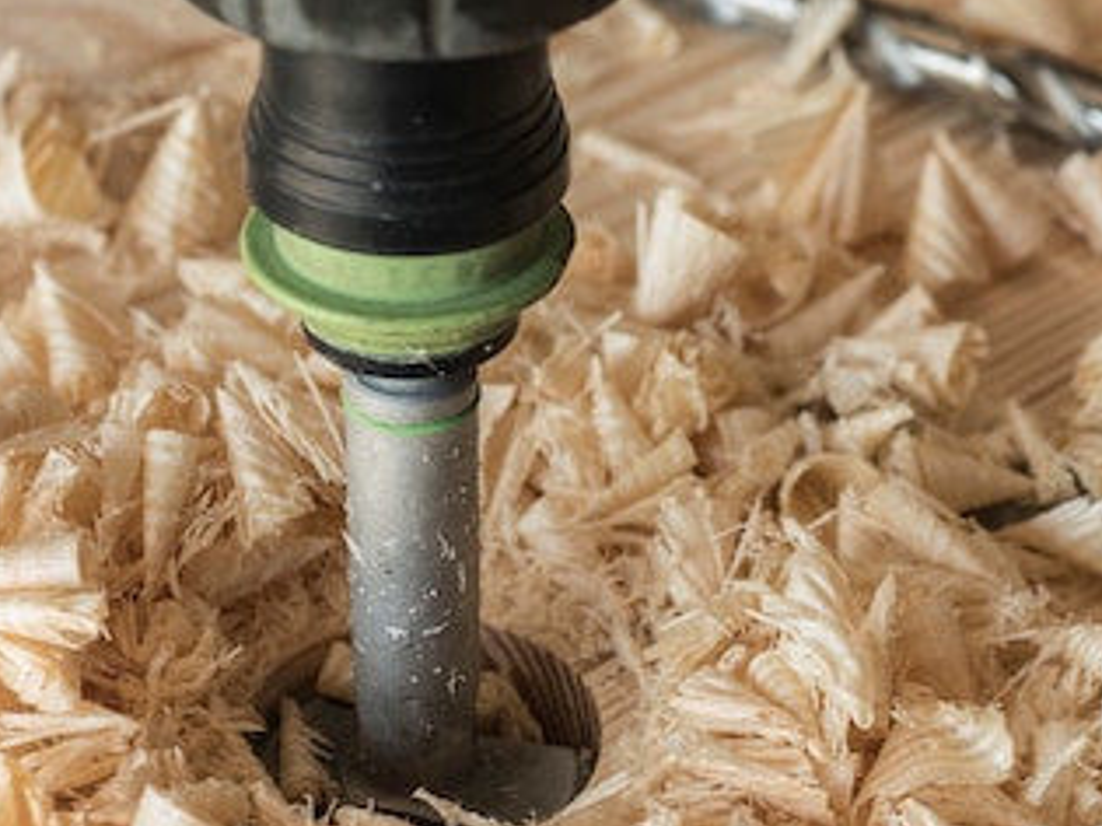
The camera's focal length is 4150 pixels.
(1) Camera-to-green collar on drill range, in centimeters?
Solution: Somewhere near 41.0 cm.
